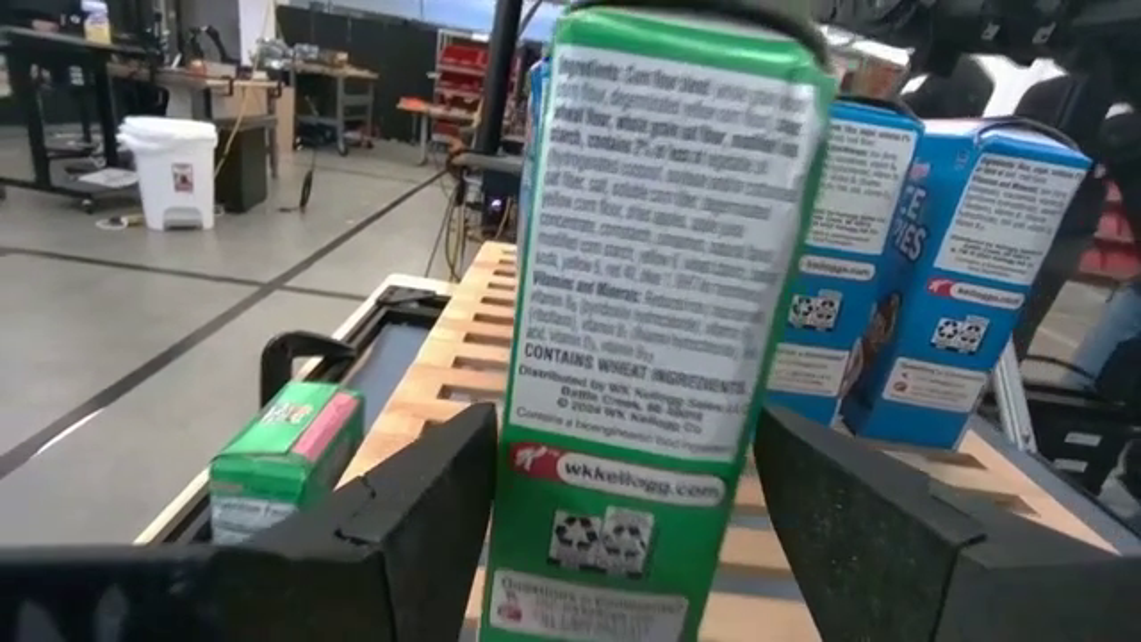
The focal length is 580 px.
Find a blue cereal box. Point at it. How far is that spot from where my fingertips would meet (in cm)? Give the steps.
Where the fingertips would meet: pixel (629, 427), depth: about 11.0 cm
Blue cereal box: pixel (995, 172), depth: about 19.0 cm
Ahead = object depth - fingertip depth = 19.0 - 11.0 = 8.0 cm
Right of the fingertips: about 13.0 cm
Down from the fingertips: about -7.0 cm
Total distance = sqrt(ahead^2 + right^2 + down^2) = sqrt(8.0^2 + 13.0^2 + (-7.0)^2) = 16.8 cm
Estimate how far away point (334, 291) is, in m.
2.79
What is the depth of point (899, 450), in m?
0.23
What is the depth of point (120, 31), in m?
3.21
